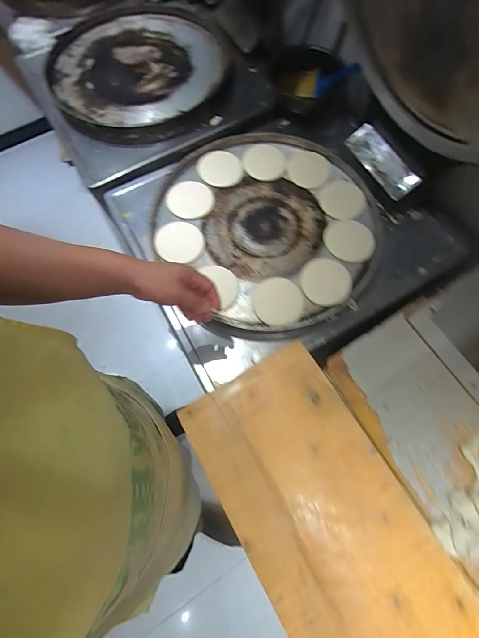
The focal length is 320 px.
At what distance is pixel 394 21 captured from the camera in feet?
2.142

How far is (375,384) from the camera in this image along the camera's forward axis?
2.136 feet

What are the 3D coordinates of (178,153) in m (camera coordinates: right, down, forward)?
(-0.157, -0.432, 0.835)

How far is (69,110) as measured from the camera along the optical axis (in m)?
0.858

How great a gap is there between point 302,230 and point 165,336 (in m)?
0.844

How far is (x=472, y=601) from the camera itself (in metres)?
0.526

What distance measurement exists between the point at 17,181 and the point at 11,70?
0.458m

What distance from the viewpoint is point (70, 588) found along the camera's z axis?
0.788 ft

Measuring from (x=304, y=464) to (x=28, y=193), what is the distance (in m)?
1.775

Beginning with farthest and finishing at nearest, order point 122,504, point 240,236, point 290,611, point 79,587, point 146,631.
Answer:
point 146,631, point 240,236, point 290,611, point 122,504, point 79,587

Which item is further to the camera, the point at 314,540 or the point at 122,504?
the point at 314,540

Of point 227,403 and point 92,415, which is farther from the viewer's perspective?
point 227,403

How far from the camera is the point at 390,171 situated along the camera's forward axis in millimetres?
762

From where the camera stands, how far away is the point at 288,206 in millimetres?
762

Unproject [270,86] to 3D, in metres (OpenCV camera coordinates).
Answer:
(0.086, -0.642, 0.873)

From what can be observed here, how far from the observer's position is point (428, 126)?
24.38 inches

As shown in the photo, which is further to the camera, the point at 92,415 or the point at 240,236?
the point at 240,236

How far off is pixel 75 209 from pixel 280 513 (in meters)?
1.642

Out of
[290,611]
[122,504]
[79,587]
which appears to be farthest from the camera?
[290,611]

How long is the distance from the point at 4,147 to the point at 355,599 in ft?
6.802

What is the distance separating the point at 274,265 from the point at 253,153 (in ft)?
0.984

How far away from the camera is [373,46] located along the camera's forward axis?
753 mm

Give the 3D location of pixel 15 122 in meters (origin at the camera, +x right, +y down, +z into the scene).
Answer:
(-1.034, -0.916, 1.515)
